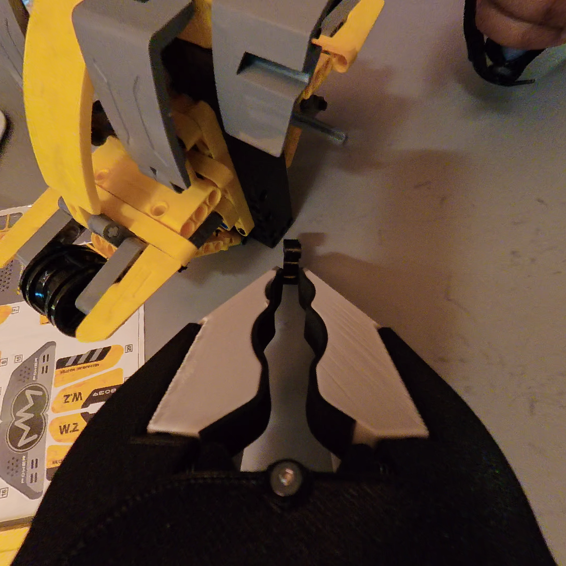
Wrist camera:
> Is the sticker sheet seen at (29, 401) set back farther from the camera than the point at (395, 390)?
Yes.
> Is the point at (256, 49) set back farther from the camera than the grey table seen at (463, 256)?
No.
> Is the point at (156, 206) set back farther from the camera than the small black pin seen at (291, 253)?
No.
> Is the point at (344, 108) set back farther from the camera than the point at (420, 372)?
Yes.
> Is the point at (460, 276) set back farther from the camera than the point at (156, 117)?
Yes.
